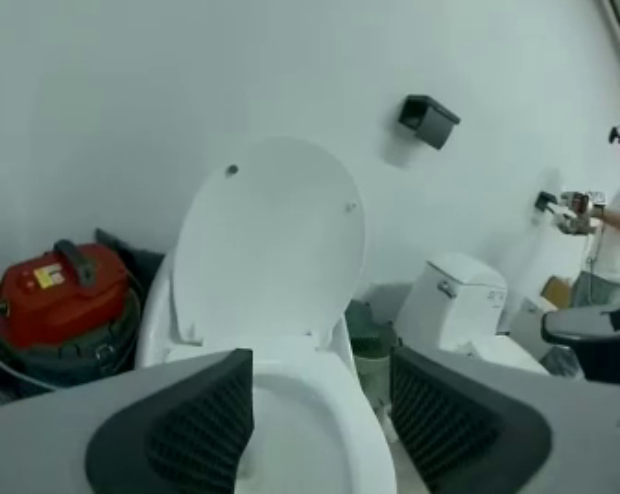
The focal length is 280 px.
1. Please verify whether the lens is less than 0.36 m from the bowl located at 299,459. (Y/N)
N
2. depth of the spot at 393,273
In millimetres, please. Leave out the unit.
1171
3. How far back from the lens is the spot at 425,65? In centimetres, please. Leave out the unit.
79.7
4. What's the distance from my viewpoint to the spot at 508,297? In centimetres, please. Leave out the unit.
168.6
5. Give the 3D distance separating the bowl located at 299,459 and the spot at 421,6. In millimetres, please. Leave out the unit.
1303
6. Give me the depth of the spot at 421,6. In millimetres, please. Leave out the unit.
693
